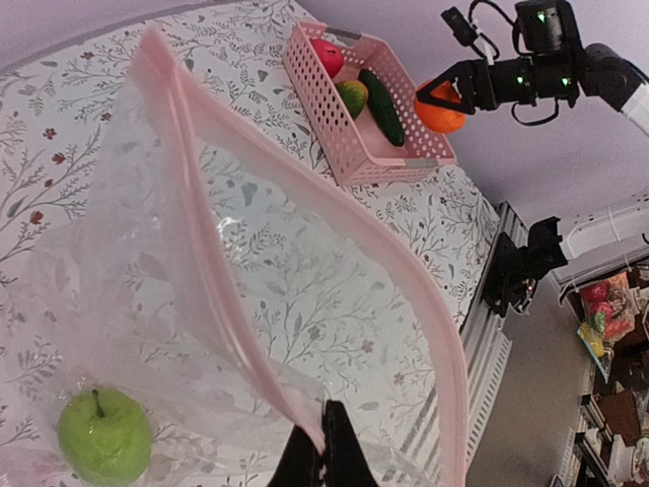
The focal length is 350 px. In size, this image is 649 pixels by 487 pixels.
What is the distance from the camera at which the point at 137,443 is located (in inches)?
7.91

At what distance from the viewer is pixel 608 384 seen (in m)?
0.69

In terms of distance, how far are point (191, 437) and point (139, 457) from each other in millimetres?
74

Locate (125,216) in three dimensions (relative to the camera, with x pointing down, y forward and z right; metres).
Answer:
(-0.023, 0.323, -0.205)

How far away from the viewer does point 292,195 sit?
17.32 inches

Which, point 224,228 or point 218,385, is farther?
point 224,228

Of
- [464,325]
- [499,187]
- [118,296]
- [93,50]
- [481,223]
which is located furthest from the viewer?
[499,187]

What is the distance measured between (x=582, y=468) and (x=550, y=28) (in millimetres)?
934

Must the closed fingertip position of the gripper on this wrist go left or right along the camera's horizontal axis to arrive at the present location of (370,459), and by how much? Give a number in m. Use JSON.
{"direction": "right", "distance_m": 0.057}

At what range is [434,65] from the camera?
65.3 cm

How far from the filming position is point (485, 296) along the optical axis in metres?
0.56

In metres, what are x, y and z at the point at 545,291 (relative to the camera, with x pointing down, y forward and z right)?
(0.125, 0.695, 0.528)

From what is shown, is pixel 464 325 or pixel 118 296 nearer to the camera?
pixel 118 296

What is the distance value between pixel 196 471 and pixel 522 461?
550 mm

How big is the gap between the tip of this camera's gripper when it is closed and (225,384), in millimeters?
249

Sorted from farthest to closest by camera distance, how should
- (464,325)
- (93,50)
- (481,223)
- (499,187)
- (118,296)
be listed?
(499,187), (481,223), (464,325), (93,50), (118,296)

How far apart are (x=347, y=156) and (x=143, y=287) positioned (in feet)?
0.98

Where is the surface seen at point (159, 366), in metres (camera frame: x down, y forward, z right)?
(0.119, 0.284, -0.151)

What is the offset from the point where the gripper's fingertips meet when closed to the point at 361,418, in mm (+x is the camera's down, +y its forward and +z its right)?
(156, 269, 46)

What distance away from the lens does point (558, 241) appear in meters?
0.48

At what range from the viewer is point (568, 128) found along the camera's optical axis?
568mm

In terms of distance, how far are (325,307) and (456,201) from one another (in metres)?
0.38

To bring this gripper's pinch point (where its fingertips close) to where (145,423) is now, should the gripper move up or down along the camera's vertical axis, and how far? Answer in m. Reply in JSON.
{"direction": "down", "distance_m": 0.098}

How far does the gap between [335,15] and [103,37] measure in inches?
20.71

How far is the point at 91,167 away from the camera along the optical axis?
0.32 m

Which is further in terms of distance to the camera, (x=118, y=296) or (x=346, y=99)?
(x=346, y=99)

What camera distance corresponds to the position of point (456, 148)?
73.6cm
